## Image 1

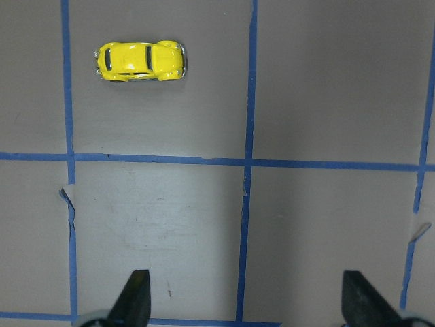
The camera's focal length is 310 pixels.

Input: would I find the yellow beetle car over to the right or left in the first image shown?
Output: left
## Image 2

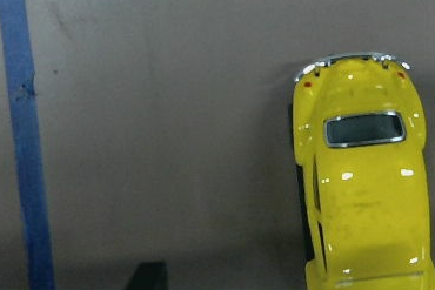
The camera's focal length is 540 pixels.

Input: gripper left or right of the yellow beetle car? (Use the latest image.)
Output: left
